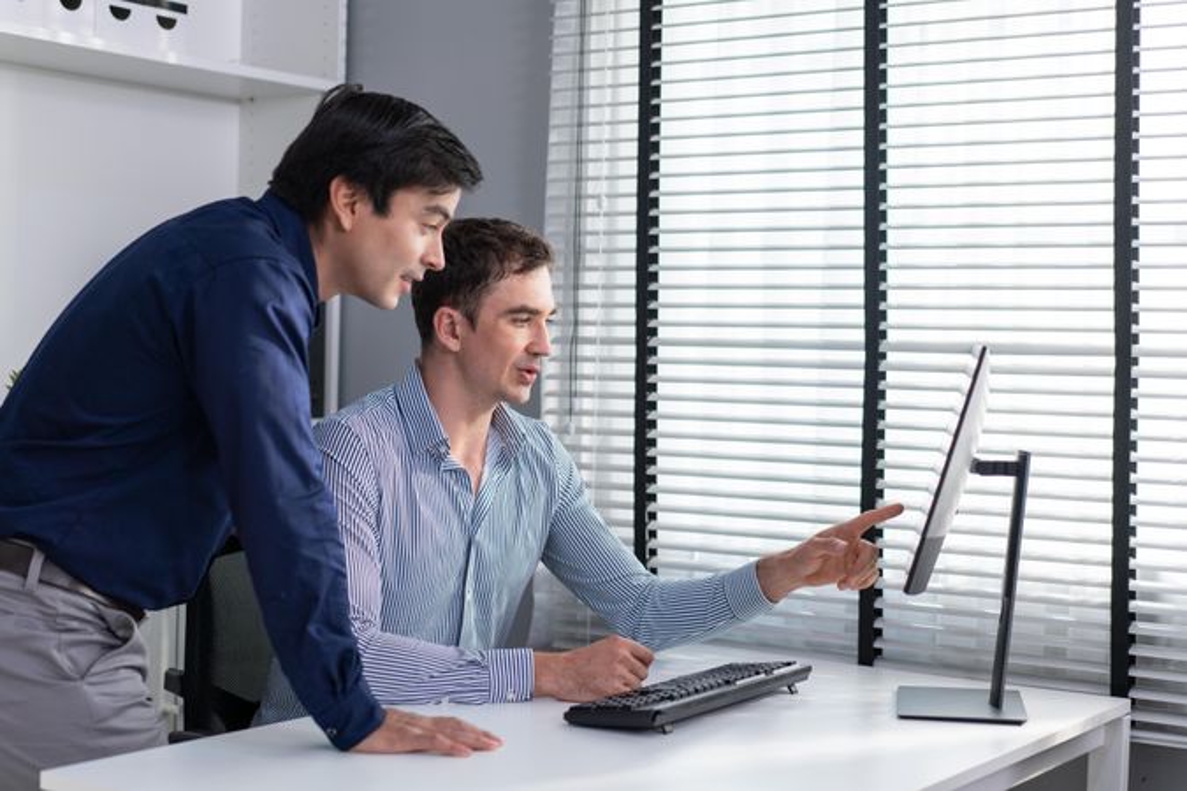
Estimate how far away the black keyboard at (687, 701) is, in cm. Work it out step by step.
Edges: (584, 728), (812, 667)
Actual span ≈ 30.8 cm
Apparent span = √((812 - 584)² + (728 - 667)²) = 236 px
Focal length ≈ 1690 px
Distance = focal length × actual span / apparent span = 1690 × 30.8 / 236 = 220.6 cm
